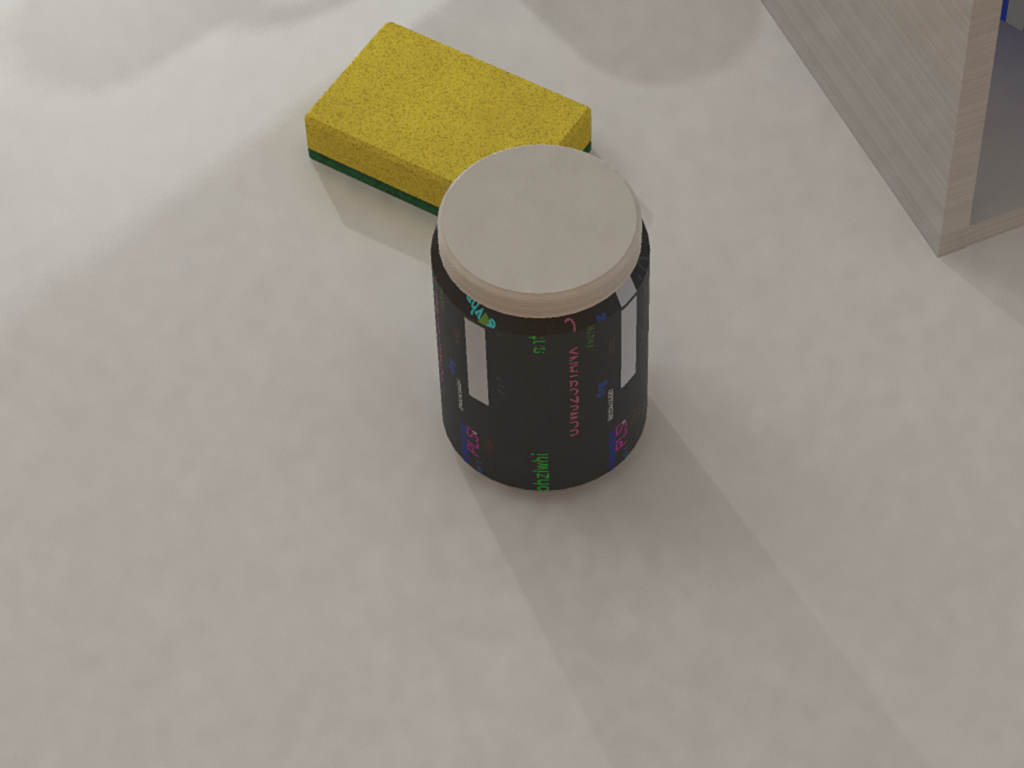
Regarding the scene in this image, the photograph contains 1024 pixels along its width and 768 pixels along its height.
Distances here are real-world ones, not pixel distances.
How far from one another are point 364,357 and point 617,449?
0.424ft

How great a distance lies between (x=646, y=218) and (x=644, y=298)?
160 mm

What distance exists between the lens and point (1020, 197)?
1.359m

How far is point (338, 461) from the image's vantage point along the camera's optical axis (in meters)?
1.297

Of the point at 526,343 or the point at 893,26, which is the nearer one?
the point at 526,343

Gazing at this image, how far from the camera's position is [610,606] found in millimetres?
1248

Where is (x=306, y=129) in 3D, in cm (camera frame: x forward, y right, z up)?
(138.6, -9.5, 11.7)

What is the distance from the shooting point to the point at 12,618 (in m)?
1.252

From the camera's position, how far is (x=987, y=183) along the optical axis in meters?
1.364

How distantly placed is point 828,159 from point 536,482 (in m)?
0.234

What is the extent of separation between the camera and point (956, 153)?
1302mm

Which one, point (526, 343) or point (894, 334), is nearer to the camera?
point (526, 343)

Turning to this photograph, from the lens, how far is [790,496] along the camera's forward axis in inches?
50.38

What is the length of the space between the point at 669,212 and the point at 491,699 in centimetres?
27.0

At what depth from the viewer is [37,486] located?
1.292 metres

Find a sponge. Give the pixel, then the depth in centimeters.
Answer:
(431, 116), 137.8 centimeters

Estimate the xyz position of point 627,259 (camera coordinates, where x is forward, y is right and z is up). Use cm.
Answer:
(119.2, 4.6, 4.9)
